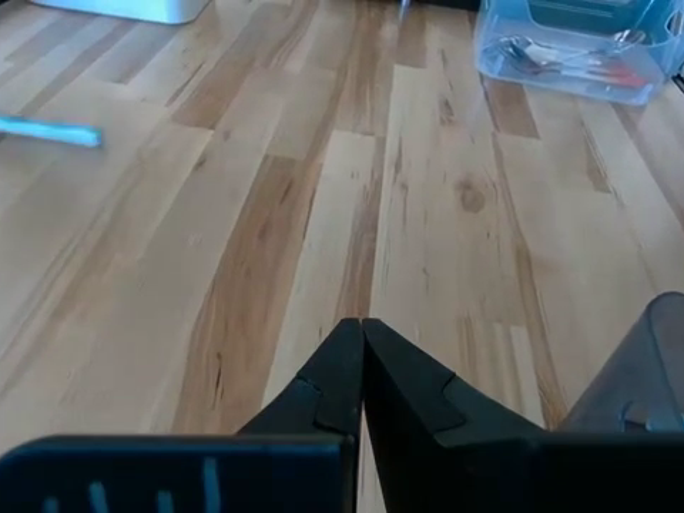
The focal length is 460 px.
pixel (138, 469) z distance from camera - 3 centimetres
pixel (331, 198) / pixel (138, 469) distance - 28 centimetres
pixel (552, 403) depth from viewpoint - 23 centimetres
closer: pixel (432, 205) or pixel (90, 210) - pixel (90, 210)
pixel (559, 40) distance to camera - 45 centimetres
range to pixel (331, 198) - 31 centimetres
